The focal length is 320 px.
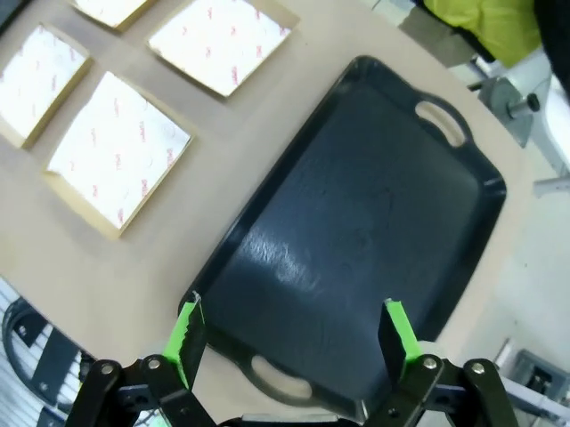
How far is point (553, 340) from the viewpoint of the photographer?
1552 mm

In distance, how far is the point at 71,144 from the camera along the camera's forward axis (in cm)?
30.0

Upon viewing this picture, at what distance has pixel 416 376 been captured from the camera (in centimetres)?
8.3

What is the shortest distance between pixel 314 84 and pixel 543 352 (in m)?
2.309

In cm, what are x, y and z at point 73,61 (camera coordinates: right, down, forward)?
(-27.2, -20.4, 31.4)

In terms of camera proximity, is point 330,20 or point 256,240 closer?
point 256,240

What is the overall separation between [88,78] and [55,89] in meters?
0.050

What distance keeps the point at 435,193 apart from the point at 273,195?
211 millimetres

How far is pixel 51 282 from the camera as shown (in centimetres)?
30.8

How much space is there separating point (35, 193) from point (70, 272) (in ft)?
0.354

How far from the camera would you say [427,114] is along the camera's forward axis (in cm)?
39.0

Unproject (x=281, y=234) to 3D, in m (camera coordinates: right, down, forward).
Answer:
(-0.004, 0.015, 0.352)

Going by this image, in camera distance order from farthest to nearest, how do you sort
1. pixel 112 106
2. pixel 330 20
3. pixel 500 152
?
1. pixel 500 152
2. pixel 330 20
3. pixel 112 106

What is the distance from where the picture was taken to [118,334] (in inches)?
12.68

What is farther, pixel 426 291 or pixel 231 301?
pixel 426 291

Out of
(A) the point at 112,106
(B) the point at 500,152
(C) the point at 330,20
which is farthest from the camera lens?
(B) the point at 500,152

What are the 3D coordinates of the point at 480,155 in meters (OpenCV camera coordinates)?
(0.268, -0.091, 0.384)

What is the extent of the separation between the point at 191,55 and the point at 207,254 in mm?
238

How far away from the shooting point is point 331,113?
366 mm

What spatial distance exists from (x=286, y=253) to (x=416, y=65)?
12.61 inches

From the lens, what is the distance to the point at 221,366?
34.2 centimetres

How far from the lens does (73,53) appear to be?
12.26 inches

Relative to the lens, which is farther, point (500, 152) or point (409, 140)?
point (500, 152)
